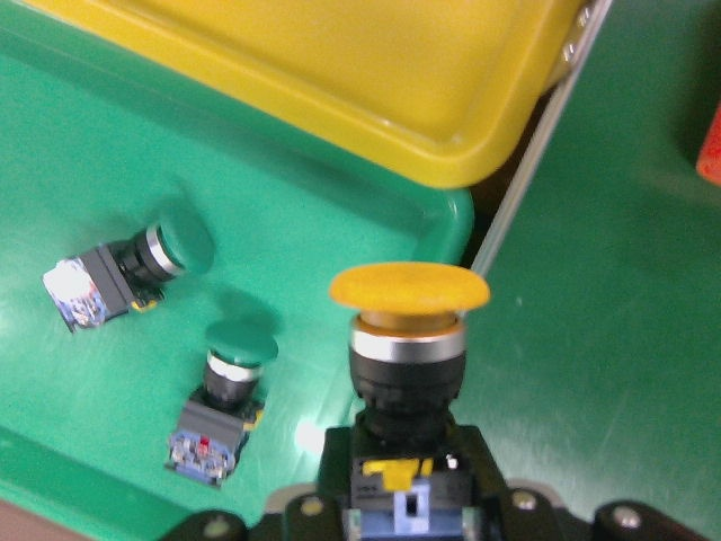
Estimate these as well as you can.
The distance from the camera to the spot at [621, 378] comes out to 21 cm.
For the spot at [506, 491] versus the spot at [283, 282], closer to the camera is the spot at [506, 491].
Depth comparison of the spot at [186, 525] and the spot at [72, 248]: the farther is the spot at [72, 248].
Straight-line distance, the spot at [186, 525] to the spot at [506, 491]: 7 cm.
